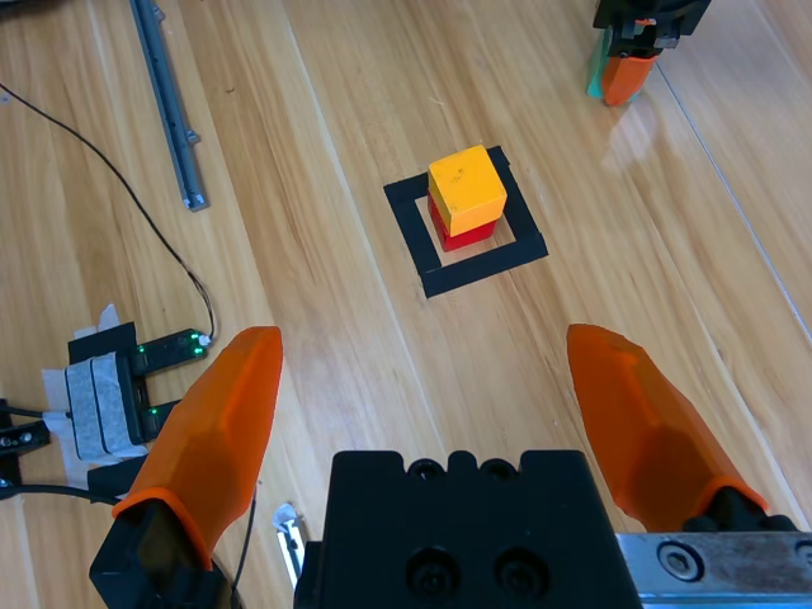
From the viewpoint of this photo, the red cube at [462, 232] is 355 millimetres away.
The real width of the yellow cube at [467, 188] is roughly 43 millimetres.
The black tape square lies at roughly 402 millimetres from the camera.
